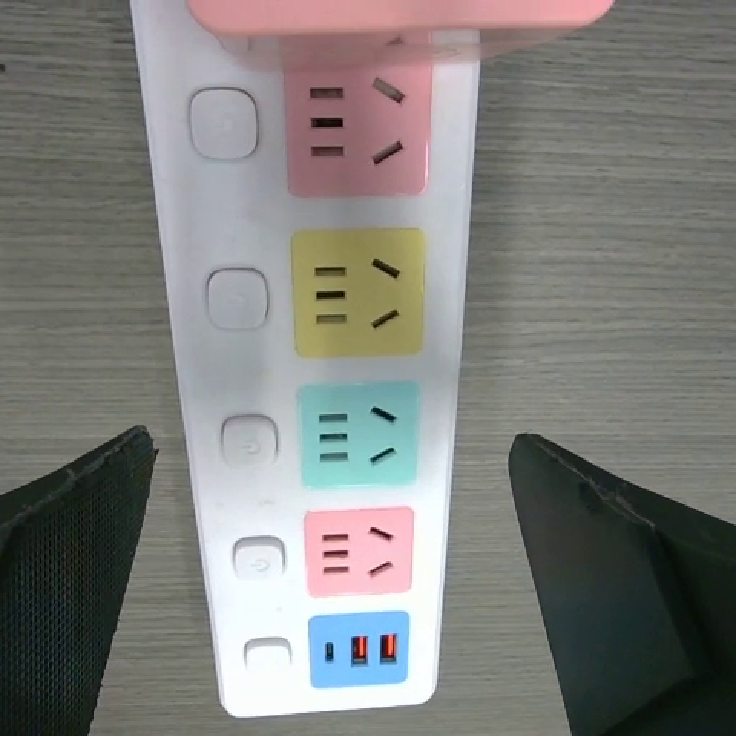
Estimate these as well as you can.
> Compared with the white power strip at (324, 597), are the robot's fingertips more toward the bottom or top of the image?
top
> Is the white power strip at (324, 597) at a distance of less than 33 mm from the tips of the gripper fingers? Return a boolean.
false
